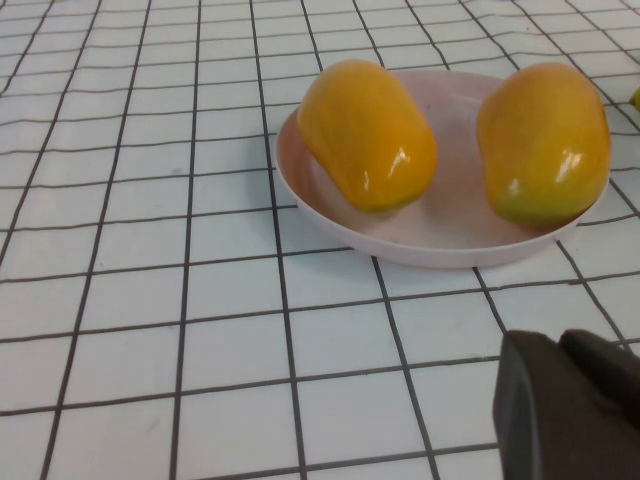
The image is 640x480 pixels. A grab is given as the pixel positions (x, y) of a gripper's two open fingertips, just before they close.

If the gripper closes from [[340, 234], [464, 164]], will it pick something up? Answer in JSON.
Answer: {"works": false, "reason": "slips"}

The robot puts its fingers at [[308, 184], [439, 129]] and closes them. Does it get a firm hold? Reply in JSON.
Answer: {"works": true}

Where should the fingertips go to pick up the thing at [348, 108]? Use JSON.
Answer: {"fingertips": [[301, 164], [433, 126]]}

